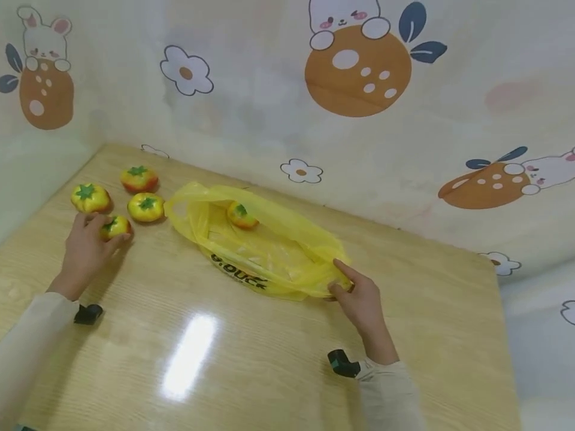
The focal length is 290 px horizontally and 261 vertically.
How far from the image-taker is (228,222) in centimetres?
63.6

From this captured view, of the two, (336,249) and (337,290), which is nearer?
(337,290)

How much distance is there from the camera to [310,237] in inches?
24.48

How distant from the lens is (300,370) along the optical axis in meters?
0.51

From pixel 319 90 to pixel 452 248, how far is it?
0.57 metres

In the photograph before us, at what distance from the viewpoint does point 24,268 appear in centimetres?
49.6

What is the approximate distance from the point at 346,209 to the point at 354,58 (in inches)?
15.83

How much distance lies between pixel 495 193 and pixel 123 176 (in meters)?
0.72

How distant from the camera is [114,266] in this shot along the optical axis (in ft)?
1.76

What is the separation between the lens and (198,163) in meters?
0.69

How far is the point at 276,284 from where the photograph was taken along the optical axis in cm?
55.1

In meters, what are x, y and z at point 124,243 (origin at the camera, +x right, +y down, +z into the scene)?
(-0.309, 0.059, 0.533)

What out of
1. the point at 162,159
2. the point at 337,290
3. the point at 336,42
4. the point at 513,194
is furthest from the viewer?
the point at 162,159

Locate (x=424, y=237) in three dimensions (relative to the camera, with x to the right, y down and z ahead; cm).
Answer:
(33.0, 6.0, 75.3)

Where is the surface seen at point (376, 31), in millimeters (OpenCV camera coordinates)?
(99, -231, 344)

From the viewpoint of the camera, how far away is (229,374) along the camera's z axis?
0.49m

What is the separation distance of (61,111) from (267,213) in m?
0.45

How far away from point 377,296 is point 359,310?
4.2 cm

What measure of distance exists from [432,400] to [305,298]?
0.28 m

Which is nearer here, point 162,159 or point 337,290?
point 337,290

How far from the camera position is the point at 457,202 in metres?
0.62

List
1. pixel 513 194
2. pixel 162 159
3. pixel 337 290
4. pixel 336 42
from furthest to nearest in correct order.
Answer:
pixel 162 159 > pixel 513 194 > pixel 337 290 > pixel 336 42
